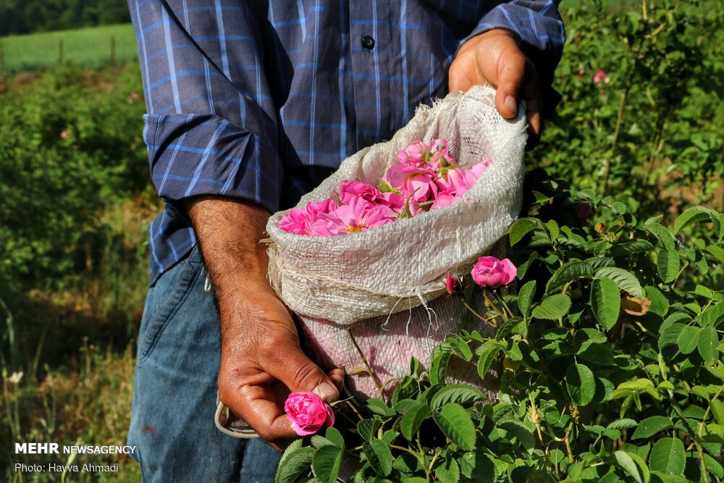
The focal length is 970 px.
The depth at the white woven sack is eighty-three centimetres.
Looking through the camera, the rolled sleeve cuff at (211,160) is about ninety-eight centimetres away.
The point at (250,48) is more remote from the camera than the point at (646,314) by fourteen centimetres.
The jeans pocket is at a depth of one hundred eleven centimetres.
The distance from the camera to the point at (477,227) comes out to eighty-six centimetres.
